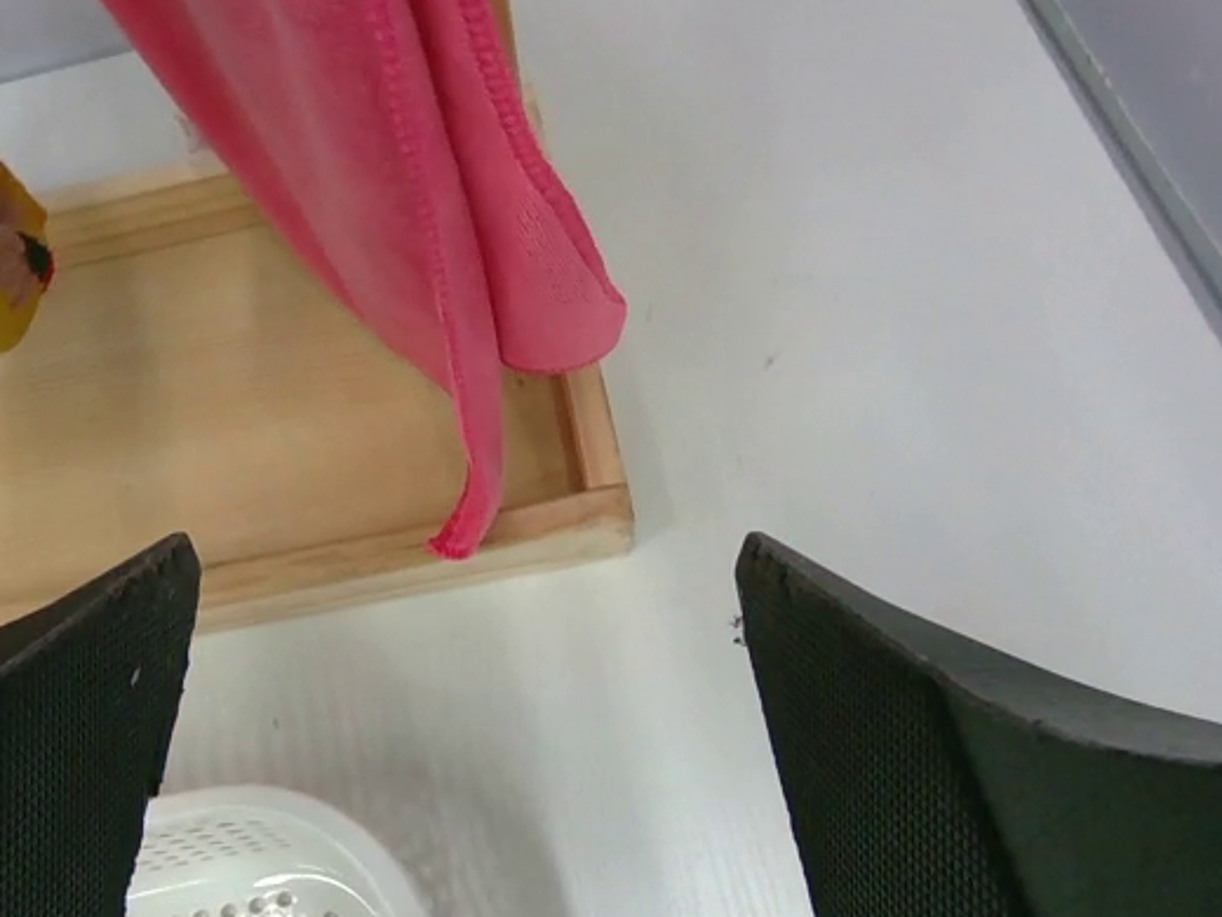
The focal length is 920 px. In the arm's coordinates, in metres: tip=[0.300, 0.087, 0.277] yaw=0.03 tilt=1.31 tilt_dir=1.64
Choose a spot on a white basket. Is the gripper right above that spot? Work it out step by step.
White basket: pixel (262, 889)
Where the gripper would land: (562, 742)
Offset right in the image ~ -0.126 m
Offset up in the image ~ -0.055 m
Image right, in the arm's axes = (cos(yaw), sin(yaw)) = (cos(0.03), sin(0.03)) = (1.000, 0.030)
Image up, in the arm's axes = (-sin(yaw), cos(yaw)) = (-0.030, 1.000)
Move = offset right * image right + offset up * image up = -0.126 * (1.000, 0.030) + (-0.055) * (-0.030, 1.000) = (-0.124, -0.059) m
New position = tip + move = (0.300, 0.087) + (-0.124, -0.059) = (0.176, 0.028) m
Distance to move = sqrt((-0.124)**2 + (-0.059)**2) = 0.137 m
Lined up (within 0.02 m)? 0.137 >= 0.02, so no
